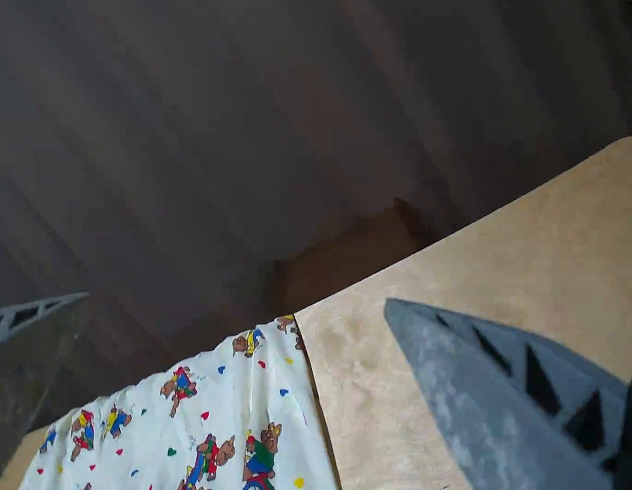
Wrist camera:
Between the point at x=73, y=271 and the point at x=273, y=466, the one closer to the camera is the point at x=273, y=466.
The depth of the point at x=255, y=301 is 1299 mm.
In this photo, of the point at x=313, y=388 and the point at x=138, y=171, the more distant one is the point at x=138, y=171.
Taking depth into account, the point at x=313, y=388 and the point at x=138, y=171 are 834 mm apart.
Relative to the camera, the point at x=560, y=83 sits at a depth of 972 mm.
